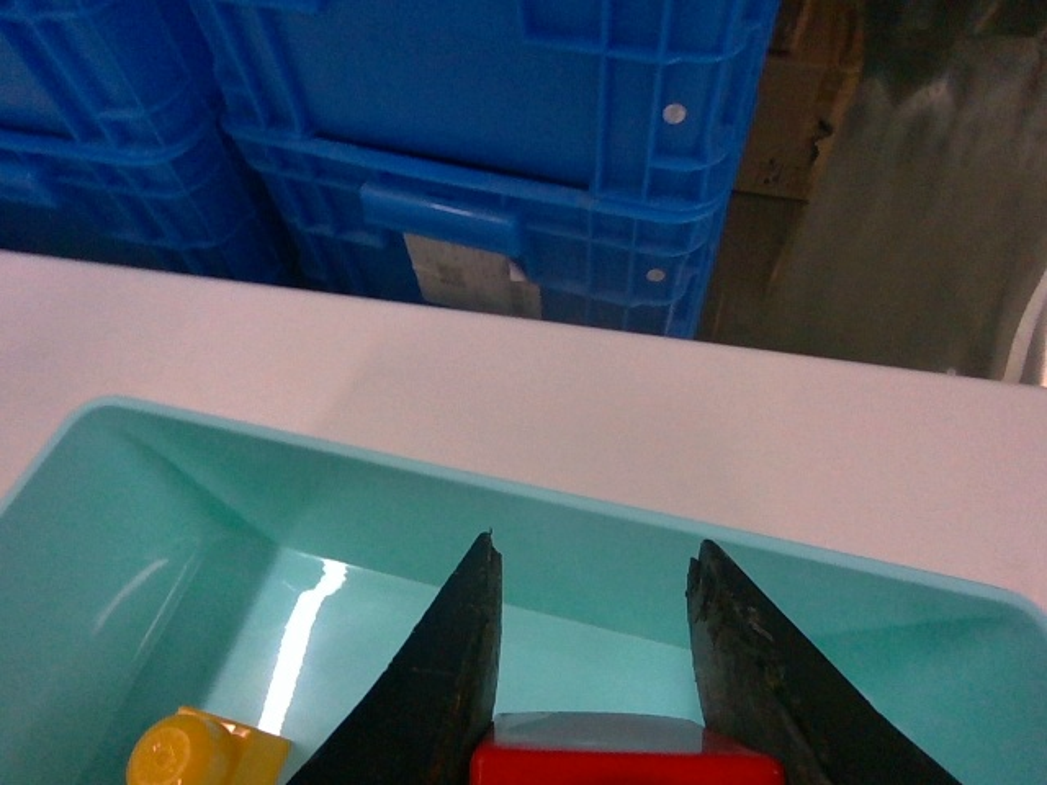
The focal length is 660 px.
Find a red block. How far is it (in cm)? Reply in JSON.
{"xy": [630, 761], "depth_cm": 6.7}
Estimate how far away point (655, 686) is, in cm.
25.8
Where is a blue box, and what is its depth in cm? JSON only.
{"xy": [493, 484], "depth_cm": 19.8}
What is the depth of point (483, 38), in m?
0.307
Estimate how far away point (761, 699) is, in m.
0.073
